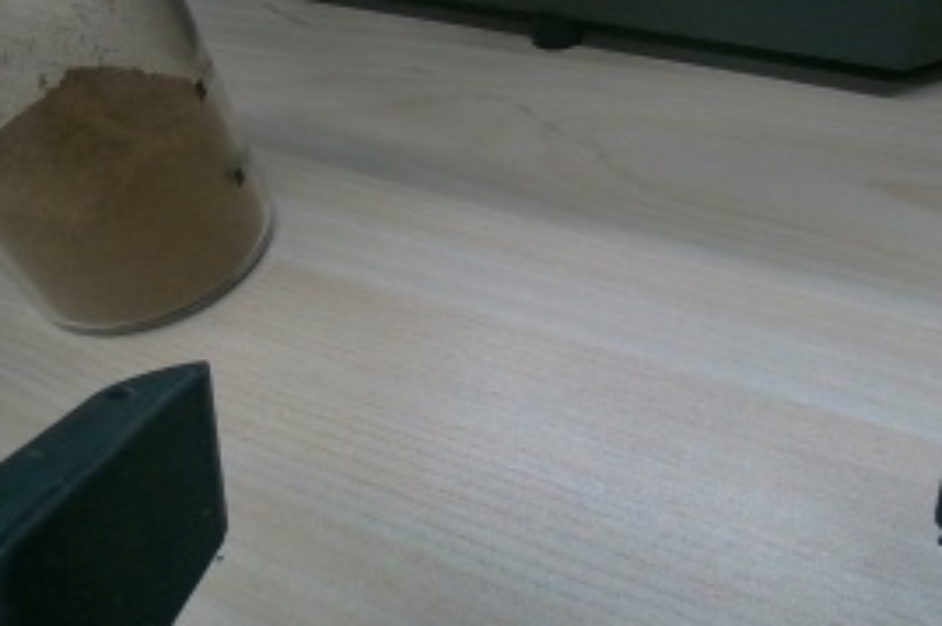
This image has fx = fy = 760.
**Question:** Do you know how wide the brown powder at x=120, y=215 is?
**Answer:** 6.7 cm

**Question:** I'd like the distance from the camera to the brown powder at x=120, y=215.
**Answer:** 19.9 cm

